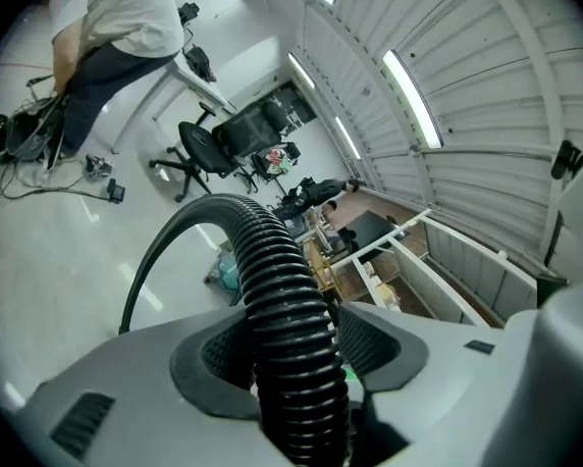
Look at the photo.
**How far off is the spot at (265, 113) from whoever took this picture?**
1.3m

**How far off is the spot at (361, 145) from whoever took this picture?**
3.6m

**How far off is the spot at (400, 277) from whoever took this picture?**
1.6m

**How far off is the spot at (221, 158) from whoever took this picture?**
1.3m

